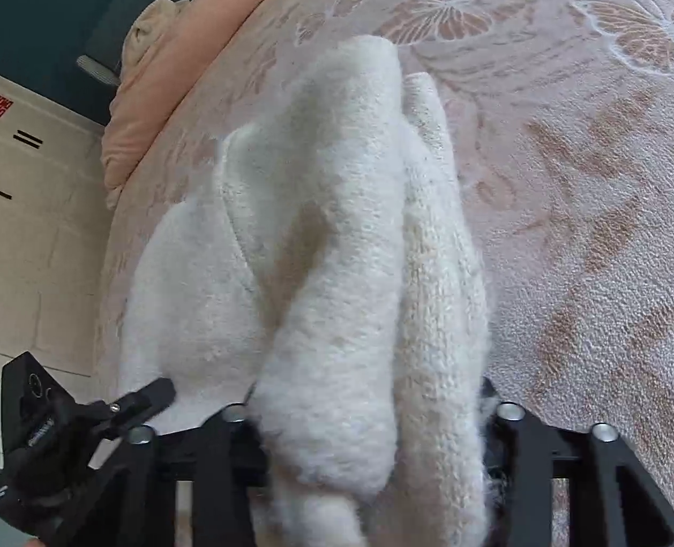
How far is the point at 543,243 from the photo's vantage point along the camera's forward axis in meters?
0.109

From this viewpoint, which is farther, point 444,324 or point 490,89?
point 490,89

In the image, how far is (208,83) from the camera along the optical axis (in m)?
0.614

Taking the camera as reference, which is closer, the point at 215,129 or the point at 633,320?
the point at 633,320

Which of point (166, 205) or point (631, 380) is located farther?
point (166, 205)

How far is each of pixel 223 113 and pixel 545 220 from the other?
17.87 inches

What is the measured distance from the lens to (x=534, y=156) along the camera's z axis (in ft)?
0.393

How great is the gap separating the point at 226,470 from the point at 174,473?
0.073 ft

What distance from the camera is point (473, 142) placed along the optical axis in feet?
0.470

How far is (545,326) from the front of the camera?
0.101m

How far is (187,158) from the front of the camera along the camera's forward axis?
477 millimetres

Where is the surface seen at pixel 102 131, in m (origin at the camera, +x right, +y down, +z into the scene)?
(-1.636, -0.946, 1.701)

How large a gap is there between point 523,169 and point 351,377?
0.111 meters

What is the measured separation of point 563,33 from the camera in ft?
0.386

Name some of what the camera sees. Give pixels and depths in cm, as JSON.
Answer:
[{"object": "bed cover", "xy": [636, 176], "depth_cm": 8.5}]

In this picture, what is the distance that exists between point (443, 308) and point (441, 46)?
0.188 meters

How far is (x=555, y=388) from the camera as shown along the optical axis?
0.092m

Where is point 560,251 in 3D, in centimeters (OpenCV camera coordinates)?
(8.3, -0.8, 10.4)
